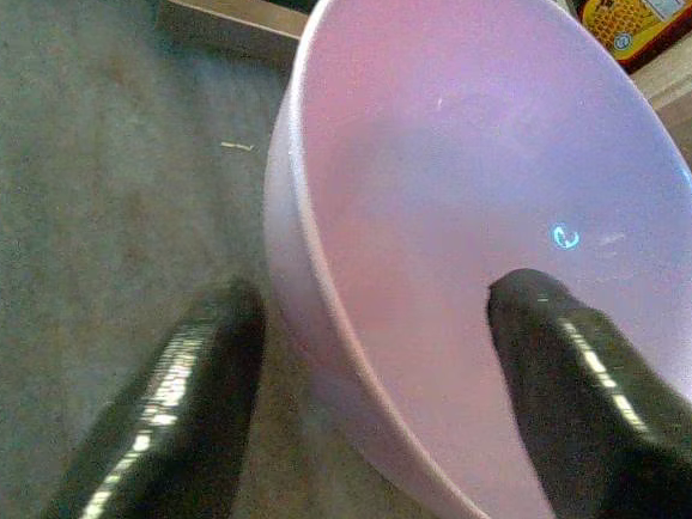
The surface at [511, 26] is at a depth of 0.147 meters.
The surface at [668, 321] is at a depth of 0.159 meters.
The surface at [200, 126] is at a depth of 0.134 meters.
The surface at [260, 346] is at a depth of 0.097 meters.
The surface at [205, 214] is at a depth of 0.125 meters.
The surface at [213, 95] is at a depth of 0.139 meters.
